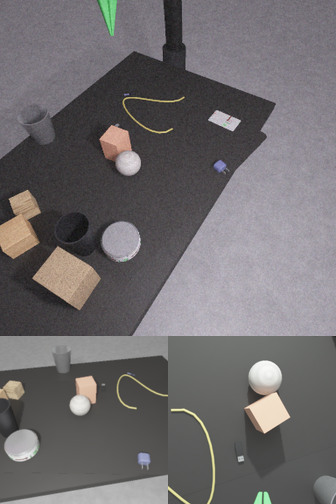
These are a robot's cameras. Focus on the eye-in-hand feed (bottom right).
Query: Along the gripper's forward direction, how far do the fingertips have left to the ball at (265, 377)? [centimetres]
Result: 27.0 cm
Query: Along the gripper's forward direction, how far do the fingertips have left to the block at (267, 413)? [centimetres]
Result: 23.2 cm
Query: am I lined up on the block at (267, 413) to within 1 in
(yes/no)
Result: no
